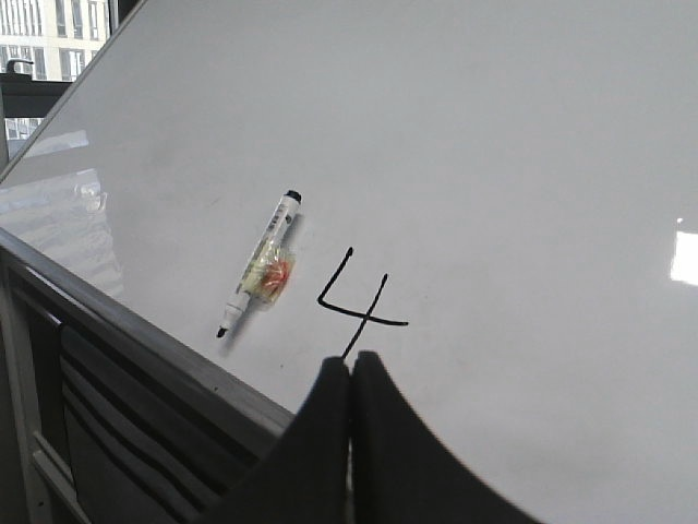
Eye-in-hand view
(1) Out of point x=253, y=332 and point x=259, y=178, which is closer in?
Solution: Point x=253, y=332.
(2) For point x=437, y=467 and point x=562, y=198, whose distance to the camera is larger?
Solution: Point x=562, y=198.
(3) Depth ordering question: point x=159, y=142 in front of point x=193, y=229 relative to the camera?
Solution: No.
